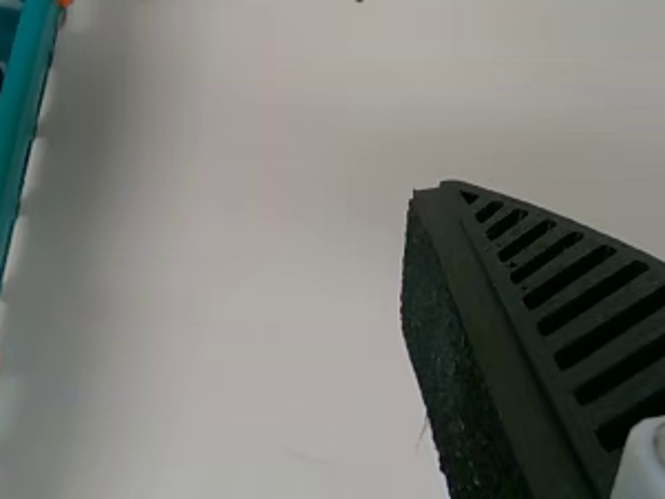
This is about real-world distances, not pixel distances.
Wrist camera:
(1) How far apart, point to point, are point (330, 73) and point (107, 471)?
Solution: 0.180 m.
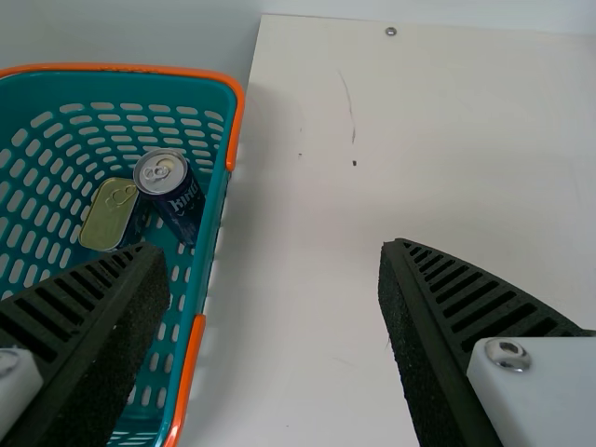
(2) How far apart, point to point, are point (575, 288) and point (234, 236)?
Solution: 0.319 m.
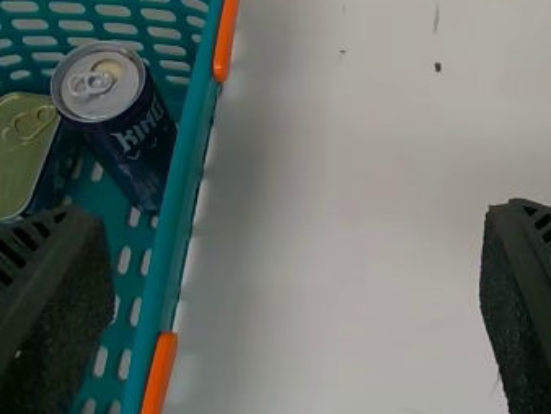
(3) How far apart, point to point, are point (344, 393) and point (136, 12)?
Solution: 0.300 m.
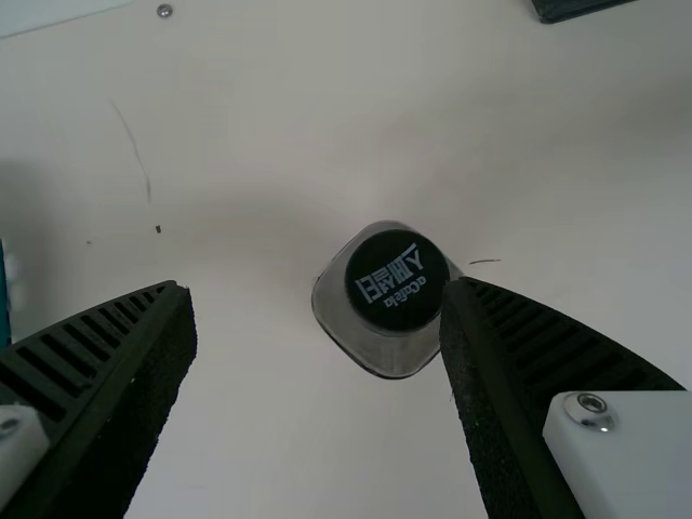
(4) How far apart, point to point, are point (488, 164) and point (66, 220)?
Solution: 0.347 m.
